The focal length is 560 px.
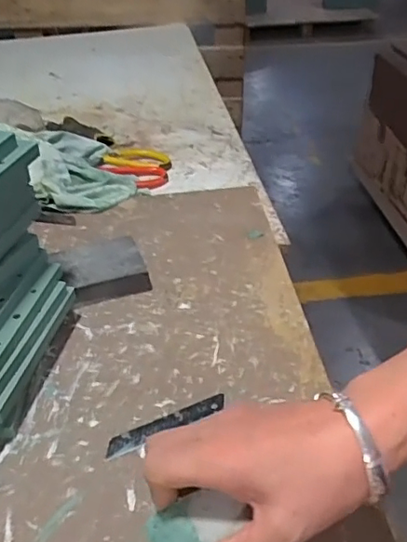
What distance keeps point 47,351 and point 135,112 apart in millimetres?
626

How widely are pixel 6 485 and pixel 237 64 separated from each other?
1.406m

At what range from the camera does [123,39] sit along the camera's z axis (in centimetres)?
138.3

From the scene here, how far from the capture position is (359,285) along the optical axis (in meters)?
2.001

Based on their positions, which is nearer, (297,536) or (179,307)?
(297,536)

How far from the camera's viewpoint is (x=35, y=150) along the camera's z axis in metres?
0.443

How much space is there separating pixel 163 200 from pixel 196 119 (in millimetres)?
293

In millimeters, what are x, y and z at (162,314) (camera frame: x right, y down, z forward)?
(-39, 42, 532)

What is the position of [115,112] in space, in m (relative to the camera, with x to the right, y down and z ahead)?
(-0.162, -0.294, 1.035)

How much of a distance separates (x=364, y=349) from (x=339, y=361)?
0.101 meters

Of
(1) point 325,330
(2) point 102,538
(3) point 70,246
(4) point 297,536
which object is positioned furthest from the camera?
(1) point 325,330

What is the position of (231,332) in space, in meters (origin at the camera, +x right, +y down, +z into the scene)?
(0.025, 0.056, 0.506)

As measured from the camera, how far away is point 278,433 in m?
0.291

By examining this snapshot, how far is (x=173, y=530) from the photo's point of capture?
0.989ft

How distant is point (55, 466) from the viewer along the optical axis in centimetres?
40.0

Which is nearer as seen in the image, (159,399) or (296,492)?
(296,492)

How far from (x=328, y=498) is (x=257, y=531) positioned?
1.55 inches

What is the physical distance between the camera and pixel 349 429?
0.948ft

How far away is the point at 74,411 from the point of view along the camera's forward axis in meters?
0.441

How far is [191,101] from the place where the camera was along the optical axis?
1.034 metres

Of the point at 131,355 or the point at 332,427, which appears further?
the point at 131,355

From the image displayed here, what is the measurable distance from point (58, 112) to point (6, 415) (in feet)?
2.405

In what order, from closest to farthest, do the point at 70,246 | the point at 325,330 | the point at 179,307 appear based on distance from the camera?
the point at 179,307 → the point at 70,246 → the point at 325,330
